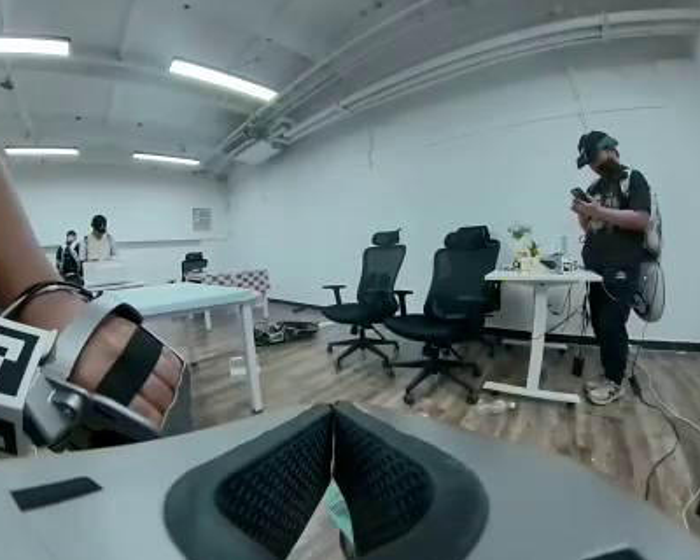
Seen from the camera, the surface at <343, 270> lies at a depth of 147.8in.
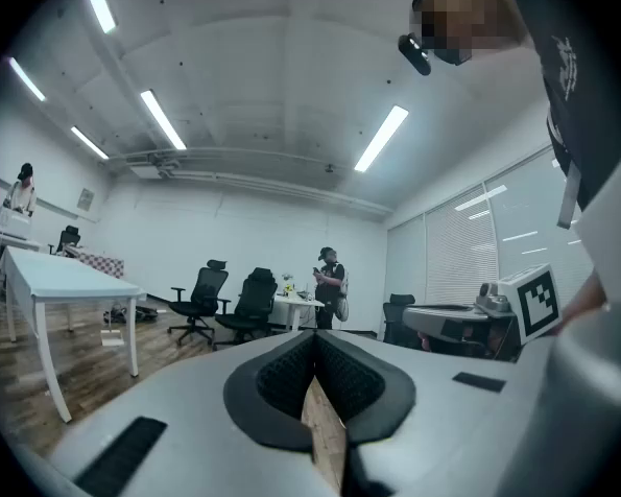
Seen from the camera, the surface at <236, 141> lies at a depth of 113.3in.
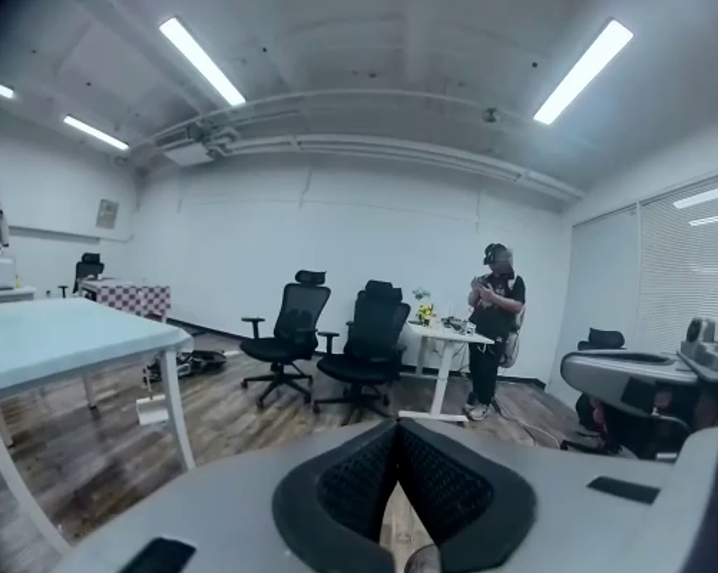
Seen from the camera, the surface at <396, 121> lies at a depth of 100.5in.
